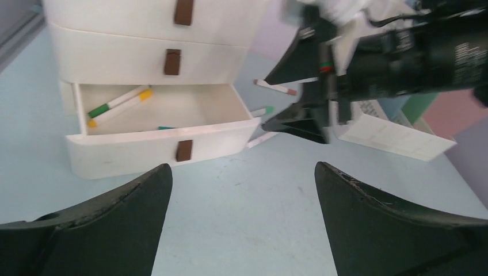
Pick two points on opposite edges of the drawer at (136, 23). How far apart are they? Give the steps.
Real size: about 25.3 cm
Opposite edges: (53, 23), (259, 23)
Apparent size = 259 - 53 = 206 px
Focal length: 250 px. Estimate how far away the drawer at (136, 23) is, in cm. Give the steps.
Distance = focal length * real size / apparent size = 250 * 25.3 / 206 = 30.7 cm
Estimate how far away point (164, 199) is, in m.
0.137
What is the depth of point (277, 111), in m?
0.577
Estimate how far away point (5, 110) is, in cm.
33.7
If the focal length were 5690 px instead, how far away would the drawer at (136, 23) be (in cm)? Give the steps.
Distance = focal length * real size / apparent size = 5690 * 25.3 / 206 = 698.8 cm
